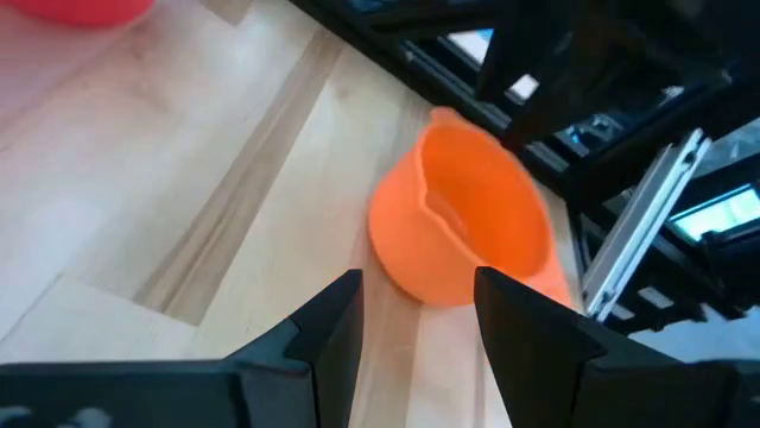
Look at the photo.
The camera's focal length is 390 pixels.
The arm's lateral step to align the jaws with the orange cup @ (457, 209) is 34 mm to the right.
